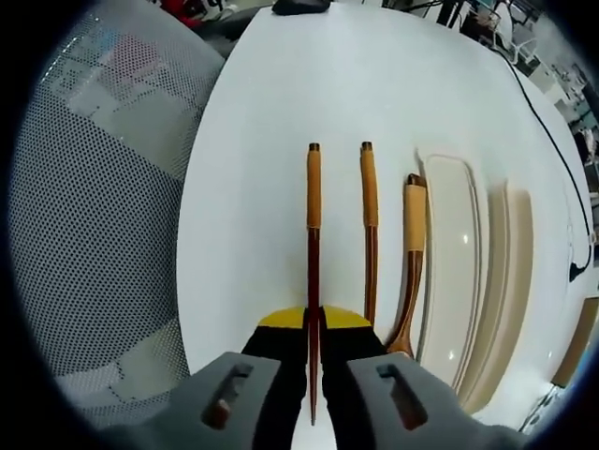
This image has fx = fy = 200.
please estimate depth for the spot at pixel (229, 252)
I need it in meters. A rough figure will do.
approx. 0.13 metres

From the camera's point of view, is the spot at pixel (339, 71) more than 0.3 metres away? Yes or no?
no

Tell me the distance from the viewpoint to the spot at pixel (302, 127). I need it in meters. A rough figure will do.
approx. 0.14 metres

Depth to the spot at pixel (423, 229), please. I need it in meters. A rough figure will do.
approx. 0.12 metres

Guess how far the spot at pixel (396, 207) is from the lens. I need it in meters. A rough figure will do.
approx. 0.13 metres

